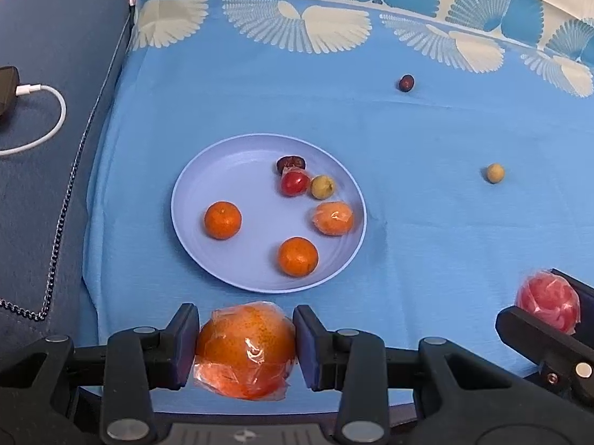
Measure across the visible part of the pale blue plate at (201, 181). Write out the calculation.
Actual size ≈ 19.8 cm
Opposite edges: (171, 214), (366, 214)
Apparent size = 366 - 171 = 195 px
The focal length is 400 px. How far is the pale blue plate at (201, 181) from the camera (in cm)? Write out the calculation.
Distance from the camera = focal length × actual size / apparent size = 400 × 19.8 / 195 = 40.6 cm
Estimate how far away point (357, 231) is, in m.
0.39
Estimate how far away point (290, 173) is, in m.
0.42
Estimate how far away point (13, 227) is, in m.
0.27
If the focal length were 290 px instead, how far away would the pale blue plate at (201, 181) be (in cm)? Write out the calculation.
Distance from the camera = focal length × actual size / apparent size = 290 × 19.8 / 195 = 29.4 cm
